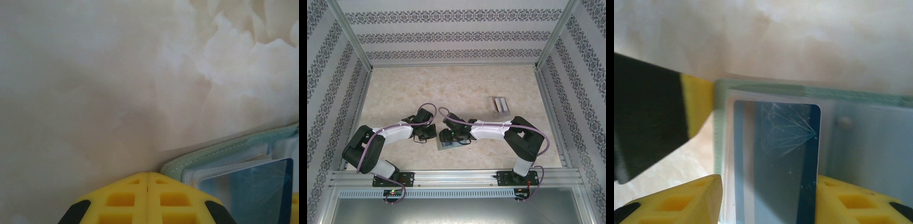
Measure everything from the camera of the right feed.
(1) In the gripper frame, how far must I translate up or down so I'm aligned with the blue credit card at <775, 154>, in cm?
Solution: up by 0.7
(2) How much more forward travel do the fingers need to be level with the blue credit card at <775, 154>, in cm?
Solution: 1.4
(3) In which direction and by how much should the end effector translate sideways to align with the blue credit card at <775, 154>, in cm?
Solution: right by 0.6
